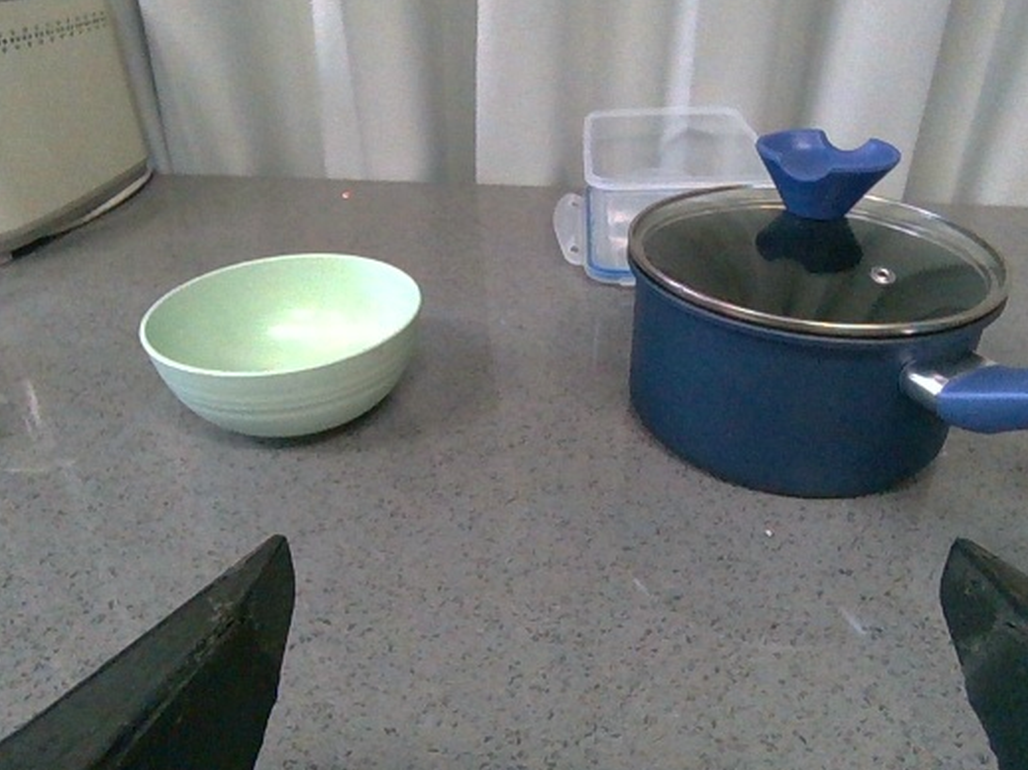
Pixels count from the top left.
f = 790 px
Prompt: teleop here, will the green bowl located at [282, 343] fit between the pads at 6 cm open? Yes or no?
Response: no

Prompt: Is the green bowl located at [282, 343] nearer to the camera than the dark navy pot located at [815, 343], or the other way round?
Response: It looks like the dark navy pot is nearer.

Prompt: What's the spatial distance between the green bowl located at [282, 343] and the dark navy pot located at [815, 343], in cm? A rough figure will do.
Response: 28 cm or so.

